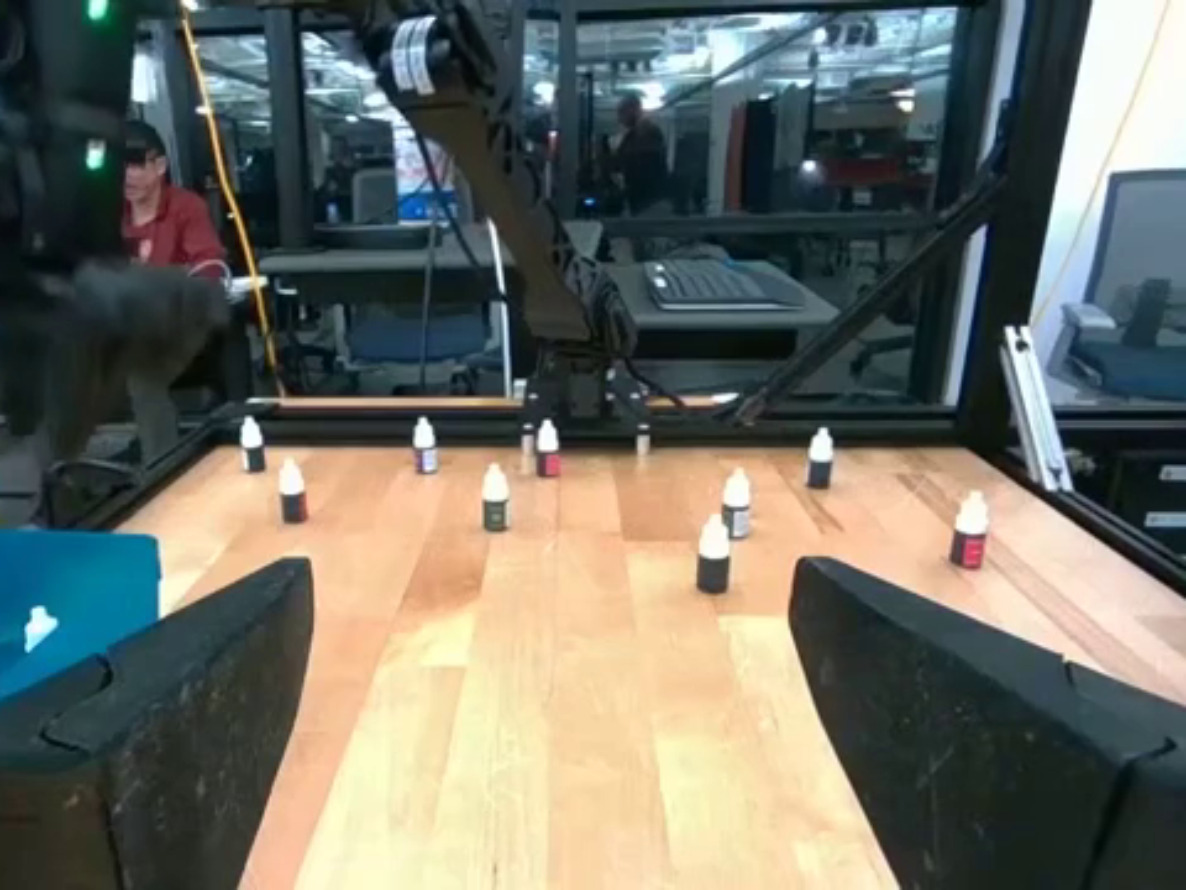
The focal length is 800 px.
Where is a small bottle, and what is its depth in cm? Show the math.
Pixel: (967, 552)
Opposite edges: (964, 568), (978, 493)
Apparent size = sqrt((978 - 964)^2 + (568 - 493)^2) = 76 px
Real size ≈ 5.0 cm
Distance = focal length * real size / apparent size = 800 * 5.0 / 76 = 52.6 cm
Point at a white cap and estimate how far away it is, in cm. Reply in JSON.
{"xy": [737, 490], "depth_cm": 56.4}
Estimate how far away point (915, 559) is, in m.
0.53
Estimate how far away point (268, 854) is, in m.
0.31
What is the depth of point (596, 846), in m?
0.31
